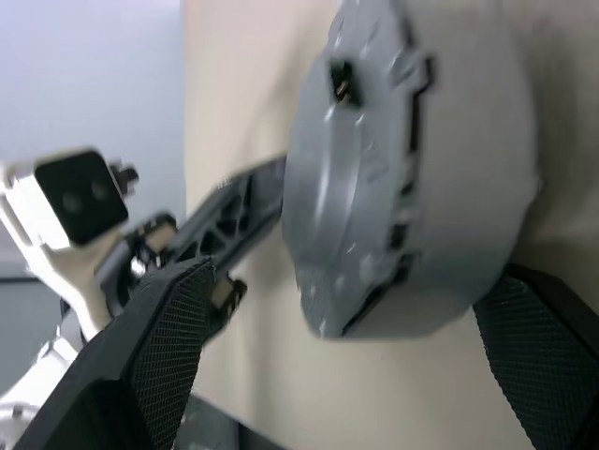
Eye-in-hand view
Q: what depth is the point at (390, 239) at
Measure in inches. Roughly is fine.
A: 3 in.
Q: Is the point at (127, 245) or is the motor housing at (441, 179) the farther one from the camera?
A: The point at (127, 245).
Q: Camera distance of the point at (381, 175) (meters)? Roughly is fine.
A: 0.07 m.
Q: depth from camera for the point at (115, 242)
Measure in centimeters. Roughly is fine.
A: 16 cm.
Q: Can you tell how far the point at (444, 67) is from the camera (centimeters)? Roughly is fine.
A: 6 cm.
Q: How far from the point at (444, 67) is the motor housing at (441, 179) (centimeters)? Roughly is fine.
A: 2 cm.
